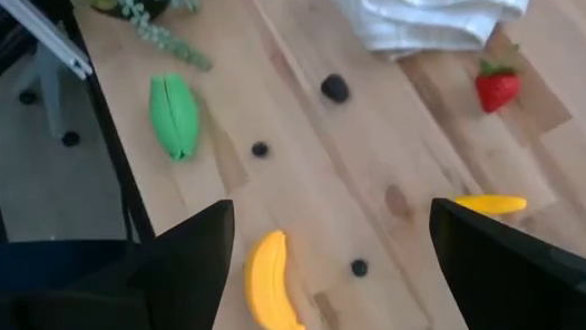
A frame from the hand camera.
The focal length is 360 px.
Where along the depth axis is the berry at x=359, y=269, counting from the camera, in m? The camera is 0.319 meters from the berry at x=359, y=269.
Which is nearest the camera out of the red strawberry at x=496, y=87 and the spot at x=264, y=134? The red strawberry at x=496, y=87 is closer to the camera.
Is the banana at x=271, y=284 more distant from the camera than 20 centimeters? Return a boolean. true
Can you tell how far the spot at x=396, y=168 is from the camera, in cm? It's 32.3 centimeters away.
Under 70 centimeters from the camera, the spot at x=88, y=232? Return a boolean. false
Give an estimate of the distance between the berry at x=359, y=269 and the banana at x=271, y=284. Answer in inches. The distance is about 3.1 inches.
